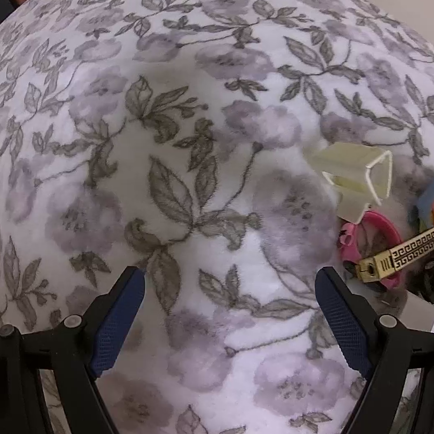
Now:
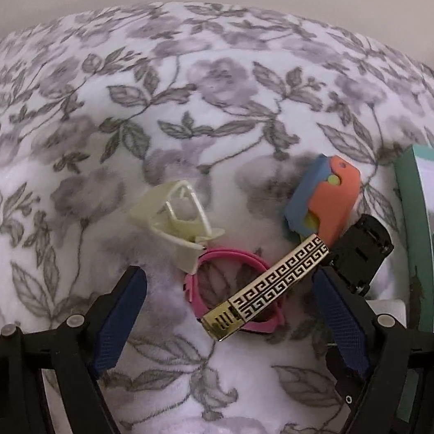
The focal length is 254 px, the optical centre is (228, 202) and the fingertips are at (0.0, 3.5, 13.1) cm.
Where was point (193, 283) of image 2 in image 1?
[353, 231]
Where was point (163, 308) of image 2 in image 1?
[314, 245]
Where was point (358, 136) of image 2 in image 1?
out of view
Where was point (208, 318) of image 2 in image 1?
[377, 259]
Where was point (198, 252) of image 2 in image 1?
[364, 208]
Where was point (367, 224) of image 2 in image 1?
out of view
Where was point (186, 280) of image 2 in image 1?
[346, 227]
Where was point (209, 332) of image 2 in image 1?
[365, 271]
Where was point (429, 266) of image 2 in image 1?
out of view
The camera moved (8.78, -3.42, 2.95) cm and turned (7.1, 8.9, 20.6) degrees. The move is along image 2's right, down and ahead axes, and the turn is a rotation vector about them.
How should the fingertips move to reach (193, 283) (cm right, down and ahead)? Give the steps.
Match in image 1: (353, 231)
Lens distortion: too large to triangulate
Depth ≈ 14.2 cm
Right of the camera ≈ -2.0 cm
Down from the camera ≈ 4.7 cm
Offset = (right, down, depth) - fingertips = (-2.0, 4.7, 14.2) - (0.0, 3.5, 13.1) = (-2.0, 1.2, 1.1) cm
Would the fingertips close on that exact spot? maybe
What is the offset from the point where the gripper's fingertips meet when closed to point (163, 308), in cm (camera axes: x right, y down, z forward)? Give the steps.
Match in image 1: (314, 245)
Lens distortion: too large to triangulate
Depth ≈ 14.9 cm
Right of the camera ≈ -4.1 cm
Down from the camera ≈ 6.8 cm
Offset = (right, down, depth) - fingertips = (-4.1, 6.8, 14.9) - (0.0, 3.5, 13.1) = (-4.1, 3.3, 1.8) cm
Would the fingertips close on that exact spot? no
